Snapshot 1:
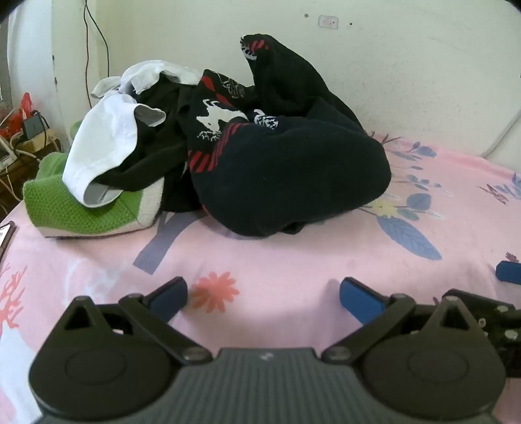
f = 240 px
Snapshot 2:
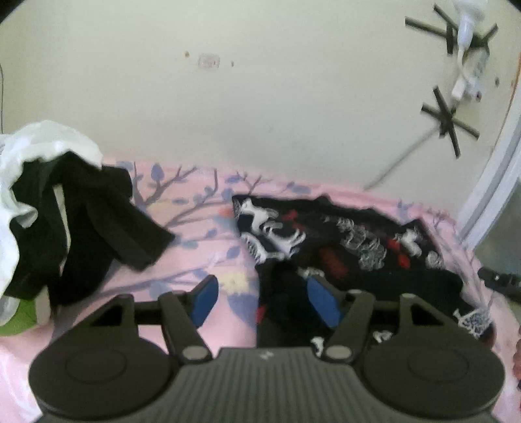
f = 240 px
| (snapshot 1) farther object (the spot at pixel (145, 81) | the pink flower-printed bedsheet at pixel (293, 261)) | The spot at pixel (145, 81) |
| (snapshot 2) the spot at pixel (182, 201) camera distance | 36.3 cm |
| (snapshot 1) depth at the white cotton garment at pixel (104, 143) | 18.2 cm |
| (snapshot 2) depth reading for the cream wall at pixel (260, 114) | 39.8 cm |
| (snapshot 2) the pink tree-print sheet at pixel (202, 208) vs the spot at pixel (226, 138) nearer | The pink tree-print sheet at pixel (202, 208) |
